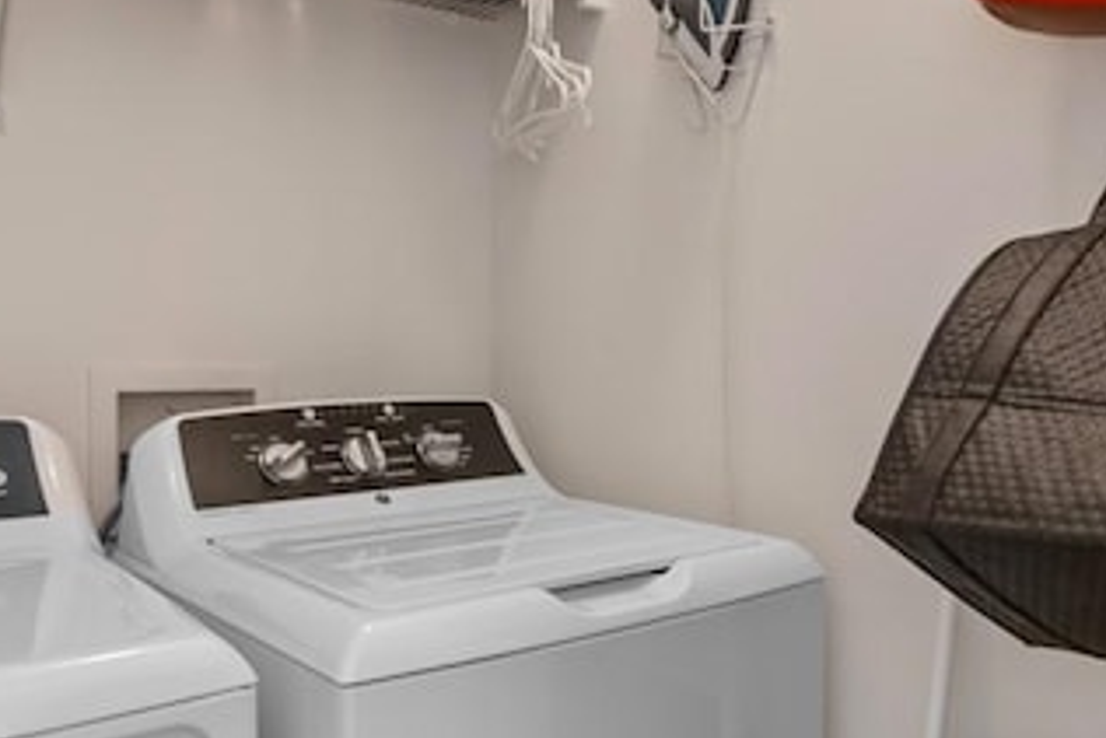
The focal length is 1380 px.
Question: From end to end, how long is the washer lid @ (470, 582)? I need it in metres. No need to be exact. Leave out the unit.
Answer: 0.7

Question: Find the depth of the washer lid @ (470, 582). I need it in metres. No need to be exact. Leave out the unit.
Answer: 1.3

